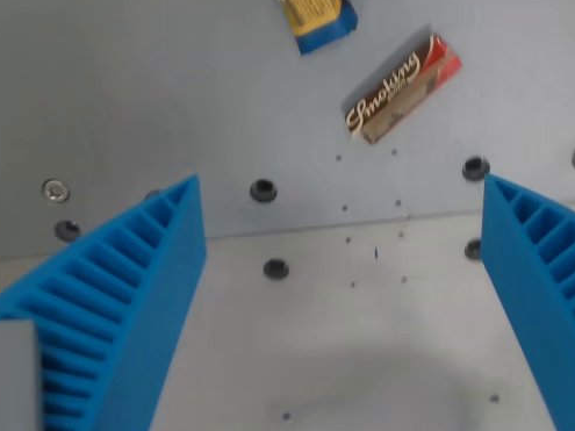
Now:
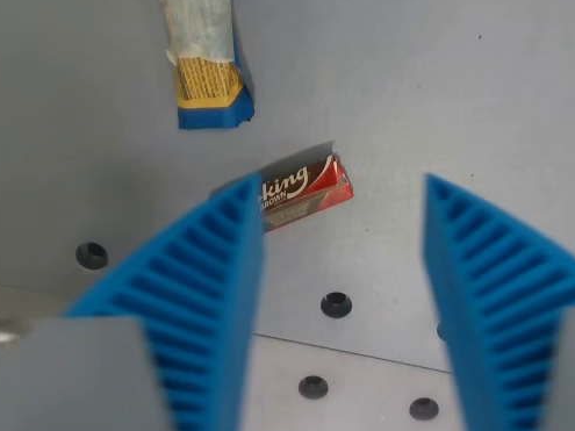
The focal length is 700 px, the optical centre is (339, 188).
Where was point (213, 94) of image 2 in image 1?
[322, 12]
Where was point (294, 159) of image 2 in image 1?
[402, 49]
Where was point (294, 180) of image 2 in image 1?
[408, 67]
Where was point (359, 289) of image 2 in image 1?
[491, 148]
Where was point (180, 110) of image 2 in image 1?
[298, 38]
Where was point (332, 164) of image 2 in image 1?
[436, 42]
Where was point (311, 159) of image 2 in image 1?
[417, 44]
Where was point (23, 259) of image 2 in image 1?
[210, 208]
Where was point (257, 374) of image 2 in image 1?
[425, 250]
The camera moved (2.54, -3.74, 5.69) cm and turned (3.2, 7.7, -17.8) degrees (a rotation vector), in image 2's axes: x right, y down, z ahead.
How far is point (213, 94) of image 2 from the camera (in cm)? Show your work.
Match in image 1: (322, 12)
Lens distortion: small
Corrected for the turn = (322, 12) rotated by (-3.2, -7.7, 17.8) degrees = (278, 40)
Disparity in x = 278 - 213 = 65 px
Pixels from centre = 278 - 339 = -61 px
Depth = (focal length * move right - pixels from centre * move ahead) / disparity = (700 * 2.54 - (-61) * 5.69) / 65 = (1778 - (-347.09)) / 65 = 2125.09 / 65 = 32.7 cm
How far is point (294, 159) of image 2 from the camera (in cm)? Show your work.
Match in image 1: (402, 49)
Lens distortion: small
Corrected for the turn = (402, 49) rotated by (-3.2, -7.7, 17.8) degrees = (342, 101)
Disparity in y = 101 - 159 = -58 px
Pixels from centre = 101 - 188 = -87 px
Depth = (focal length * move down - pixels from centre * move ahead) / disparity = (700 * (-3.74) - (-87) * 5.69) / (-58) = (-2618 - (-495.03)) / (-58) = -2122.97 / (-58) = 36.6 cm
